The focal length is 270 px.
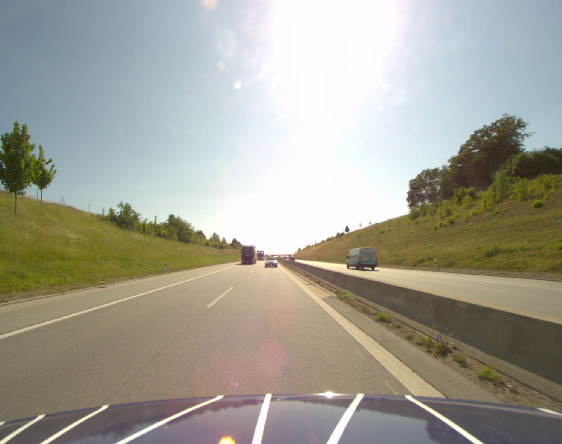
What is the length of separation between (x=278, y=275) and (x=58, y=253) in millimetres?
15526

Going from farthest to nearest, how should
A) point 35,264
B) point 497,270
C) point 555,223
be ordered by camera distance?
point 555,223 > point 497,270 > point 35,264

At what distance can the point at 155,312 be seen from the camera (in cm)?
801

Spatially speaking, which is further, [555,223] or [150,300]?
[555,223]

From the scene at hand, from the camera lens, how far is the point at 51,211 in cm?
2819

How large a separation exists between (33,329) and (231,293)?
274 inches

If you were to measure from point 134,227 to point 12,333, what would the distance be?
39613 millimetres

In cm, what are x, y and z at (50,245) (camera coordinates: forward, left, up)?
(1732, 1542, -162)

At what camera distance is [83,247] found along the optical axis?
21642 millimetres

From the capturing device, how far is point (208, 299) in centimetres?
1040

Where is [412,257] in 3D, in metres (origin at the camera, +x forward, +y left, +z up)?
(38.83, -18.34, -5.20)

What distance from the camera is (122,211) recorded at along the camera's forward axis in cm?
4142

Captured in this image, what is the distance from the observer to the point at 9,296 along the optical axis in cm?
1062

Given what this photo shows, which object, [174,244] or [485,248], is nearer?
[485,248]

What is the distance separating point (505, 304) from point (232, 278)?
15719 mm

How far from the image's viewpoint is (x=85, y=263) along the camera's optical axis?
18695mm

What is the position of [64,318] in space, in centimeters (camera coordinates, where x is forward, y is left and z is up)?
(736, 637, -285)

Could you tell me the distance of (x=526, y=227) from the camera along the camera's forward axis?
29077mm

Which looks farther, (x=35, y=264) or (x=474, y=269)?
(x=474, y=269)

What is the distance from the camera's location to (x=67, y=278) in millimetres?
14930

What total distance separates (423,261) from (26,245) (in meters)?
38.3

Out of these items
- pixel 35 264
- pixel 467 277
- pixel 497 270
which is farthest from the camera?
pixel 497 270

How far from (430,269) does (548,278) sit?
11.9 m
